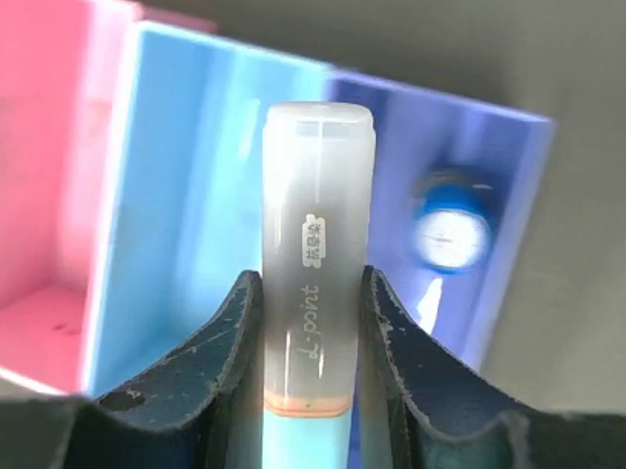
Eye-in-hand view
Find the real distance, not the image one, between the spot at [441, 115] and the spot at [580, 36]. Reply in plain English. Looks like 7 centimeters.
Estimate how far from the lens the spot at [390, 353] is. Reply in plain English. Approximately 9 centimeters.
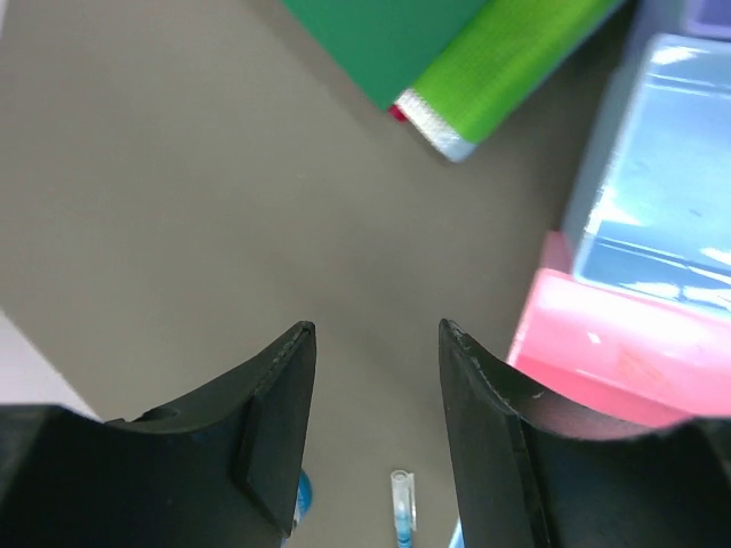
Find the real distance, not the image one, between the spot at [234, 111] and the spot at [408, 442]. Reply in plain English. Looks like 24 centimeters.
Estimate how far from the lens the spot at [13, 233] is. Reply in plain English. Approximately 40 centimeters.
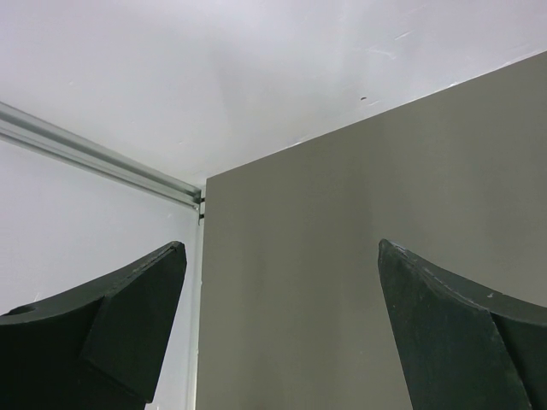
Find the real distance, not the image one, between the spot at [532, 278] and the spot at [263, 76]. Reply in plain English. Looks like 31 centimeters.
Estimate how far from the lens the spot at [320, 30] is. Reply in plain English. Approximately 30 centimeters.
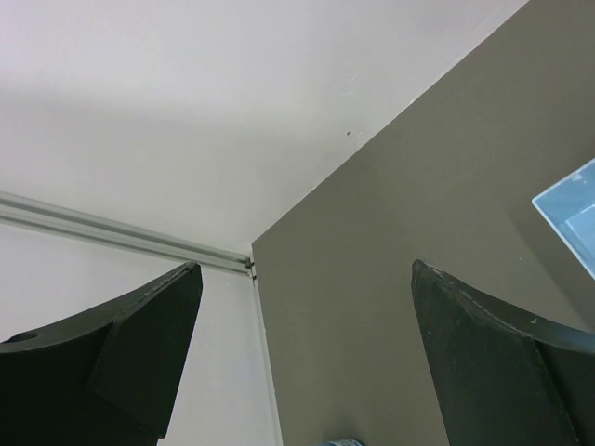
Find the real distance, not the image one, between the spot at [293, 334] and the spot at [350, 280]. Reply in plain English. Looks like 13 centimeters.
Estimate how far from the lens the spot at [482, 426] is. Reply in plain English. Approximately 9 centimeters.
